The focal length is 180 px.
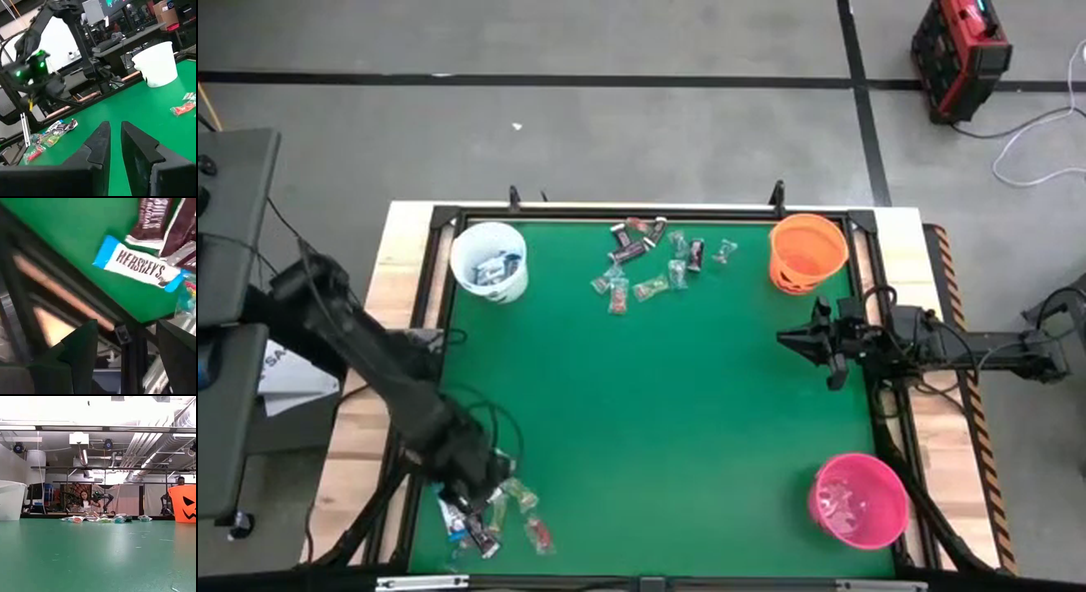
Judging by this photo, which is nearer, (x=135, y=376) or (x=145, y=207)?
(x=145, y=207)

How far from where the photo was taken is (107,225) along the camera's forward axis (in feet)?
0.537

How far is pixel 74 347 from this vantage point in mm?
70

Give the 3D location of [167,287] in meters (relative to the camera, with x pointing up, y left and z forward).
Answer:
(0.010, -0.084, 0.206)

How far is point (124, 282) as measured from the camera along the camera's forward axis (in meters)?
0.221

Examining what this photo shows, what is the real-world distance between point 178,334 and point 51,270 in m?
0.158

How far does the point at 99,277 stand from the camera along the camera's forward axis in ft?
0.722

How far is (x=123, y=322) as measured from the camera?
0.869 feet

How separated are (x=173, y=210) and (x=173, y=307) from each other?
14.6 centimetres

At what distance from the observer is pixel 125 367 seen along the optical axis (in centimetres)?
23.6

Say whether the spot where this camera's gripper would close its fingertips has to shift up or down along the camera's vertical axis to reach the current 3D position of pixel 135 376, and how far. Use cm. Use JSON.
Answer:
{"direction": "down", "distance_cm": 8.2}

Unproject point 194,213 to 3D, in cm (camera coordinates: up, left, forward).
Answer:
(6.5, -7.5, 13.1)

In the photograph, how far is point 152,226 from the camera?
0.146m

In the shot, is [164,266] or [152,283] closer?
[164,266]

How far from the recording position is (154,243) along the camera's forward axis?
0.157 m

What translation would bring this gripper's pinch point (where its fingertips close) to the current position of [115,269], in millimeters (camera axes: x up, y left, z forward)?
(49, 0, 81)

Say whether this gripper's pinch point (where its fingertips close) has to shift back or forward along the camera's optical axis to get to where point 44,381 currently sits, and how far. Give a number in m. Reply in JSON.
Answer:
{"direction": "back", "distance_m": 0.067}

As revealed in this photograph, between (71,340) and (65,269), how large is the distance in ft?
0.460

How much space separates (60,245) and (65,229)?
2.1 cm

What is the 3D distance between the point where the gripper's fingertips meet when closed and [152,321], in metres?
0.180

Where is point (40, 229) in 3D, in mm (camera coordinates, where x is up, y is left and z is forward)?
(65, 56, 177)

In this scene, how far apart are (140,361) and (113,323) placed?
64mm

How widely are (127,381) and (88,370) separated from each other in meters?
0.168

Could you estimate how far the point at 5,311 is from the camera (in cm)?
13.5

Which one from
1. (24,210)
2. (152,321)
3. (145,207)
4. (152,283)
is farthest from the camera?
(152,321)

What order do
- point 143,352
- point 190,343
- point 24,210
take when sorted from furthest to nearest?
point 143,352 > point 24,210 > point 190,343

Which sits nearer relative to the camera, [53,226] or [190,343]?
[190,343]
